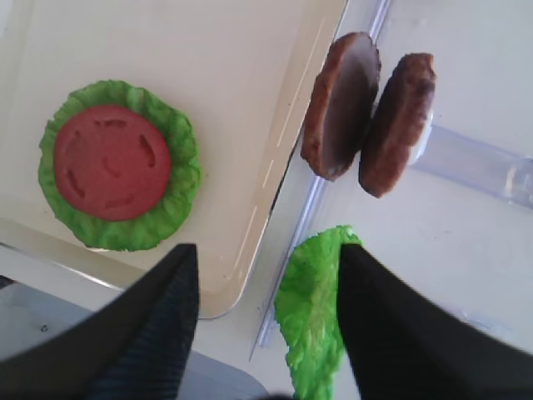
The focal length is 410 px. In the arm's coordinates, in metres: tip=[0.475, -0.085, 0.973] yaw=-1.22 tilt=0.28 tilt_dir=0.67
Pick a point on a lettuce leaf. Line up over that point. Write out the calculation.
Lettuce leaf: at (312, 317)
Where the gripper would land: (288, 192)
Offset right in the picture ~ 0.019 m
Offset up in the picture ~ -0.081 m
Picture right, in the arm's axes = (cos(yaw), sin(yaw)) = (cos(-1.22), sin(-1.22)) = (0.344, -0.939)
Picture up, in the arm's axes = (-sin(yaw), cos(yaw)) = (0.939, 0.344)
Move = offset right * picture right + offset up * picture up = 0.019 * (0.344, -0.939) + (-0.081) * (0.939, 0.344) = (-0.070, -0.046) m
Target = tip + move = (0.475, -0.085) + (-0.070, -0.046) = (0.405, -0.131) m
Distance to move = sqrt((-0.070)**2 + (-0.046)**2) = 0.084 m
Lined up before moving (within 0.02 m)? 0.084 >= 0.02, so no
